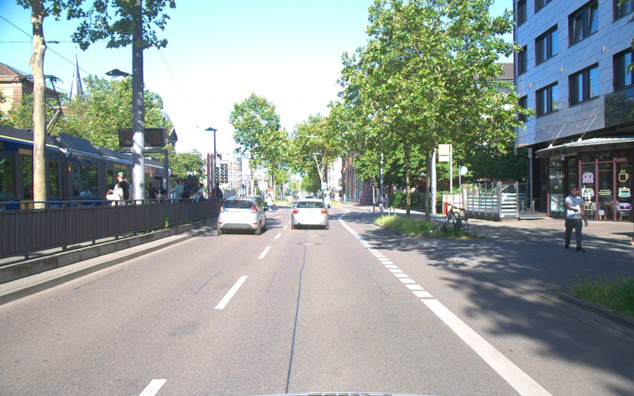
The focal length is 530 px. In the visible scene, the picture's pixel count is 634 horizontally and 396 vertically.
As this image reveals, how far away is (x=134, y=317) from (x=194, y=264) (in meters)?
5.31

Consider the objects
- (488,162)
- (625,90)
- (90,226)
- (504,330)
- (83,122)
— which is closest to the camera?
(504,330)

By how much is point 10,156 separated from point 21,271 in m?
8.20

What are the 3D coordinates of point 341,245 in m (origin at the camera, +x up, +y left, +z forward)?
(-1.59, -0.64, 17.62)

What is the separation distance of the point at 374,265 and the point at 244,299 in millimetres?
4793

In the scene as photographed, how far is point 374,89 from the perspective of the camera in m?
23.5

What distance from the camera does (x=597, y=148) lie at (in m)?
24.4

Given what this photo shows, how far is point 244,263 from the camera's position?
12.5 m

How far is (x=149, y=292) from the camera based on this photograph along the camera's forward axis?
8699 mm

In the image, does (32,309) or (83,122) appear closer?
(32,309)

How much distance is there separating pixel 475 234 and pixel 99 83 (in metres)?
63.9

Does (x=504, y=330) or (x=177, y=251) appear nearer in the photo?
(x=504, y=330)

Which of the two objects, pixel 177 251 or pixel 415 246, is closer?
pixel 177 251

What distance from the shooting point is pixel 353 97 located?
2801 centimetres

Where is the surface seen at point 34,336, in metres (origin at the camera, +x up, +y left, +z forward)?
(-1.48, 3.17, 5.88)

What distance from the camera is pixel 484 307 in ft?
25.0

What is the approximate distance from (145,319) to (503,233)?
16670 mm

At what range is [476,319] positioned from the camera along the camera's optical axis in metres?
6.91

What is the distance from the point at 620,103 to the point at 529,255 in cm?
1380

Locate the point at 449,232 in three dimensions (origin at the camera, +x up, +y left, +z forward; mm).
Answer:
(-1339, -4748, 19840)

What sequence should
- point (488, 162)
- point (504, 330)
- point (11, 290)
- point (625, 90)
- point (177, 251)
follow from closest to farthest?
point (504, 330)
point (11, 290)
point (177, 251)
point (625, 90)
point (488, 162)

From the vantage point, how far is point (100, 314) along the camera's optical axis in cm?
699

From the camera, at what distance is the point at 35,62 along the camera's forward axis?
11.0 meters
